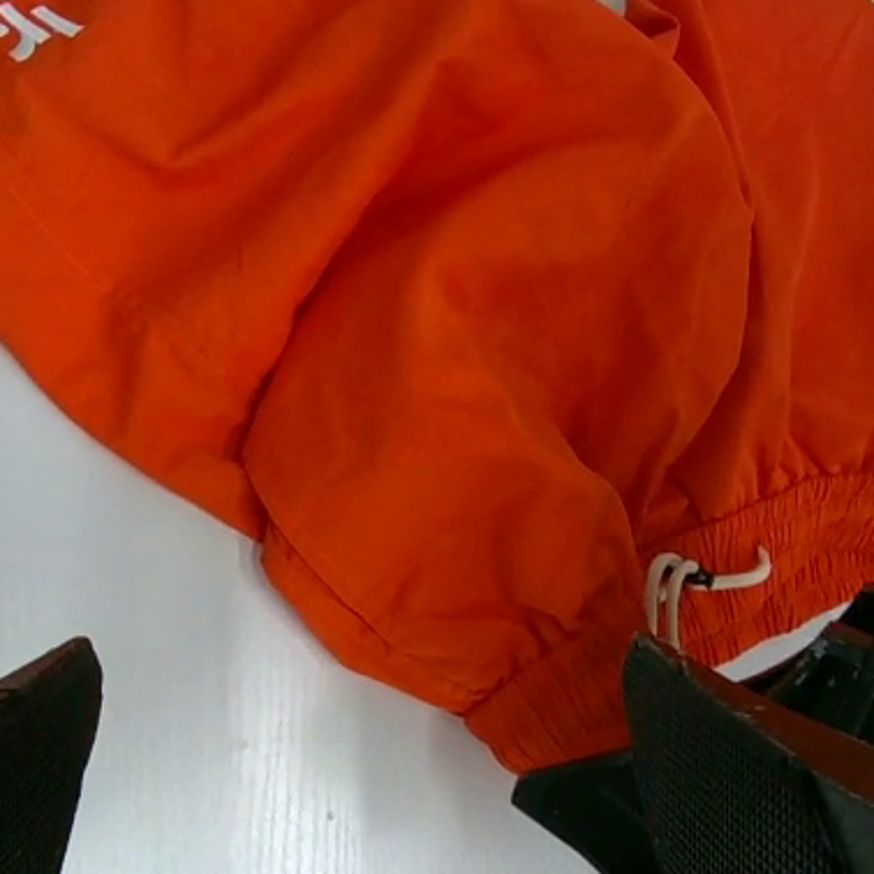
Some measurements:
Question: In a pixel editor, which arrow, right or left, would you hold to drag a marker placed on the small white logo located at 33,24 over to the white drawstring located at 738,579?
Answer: right

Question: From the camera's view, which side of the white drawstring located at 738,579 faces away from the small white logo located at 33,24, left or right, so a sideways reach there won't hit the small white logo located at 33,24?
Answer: right

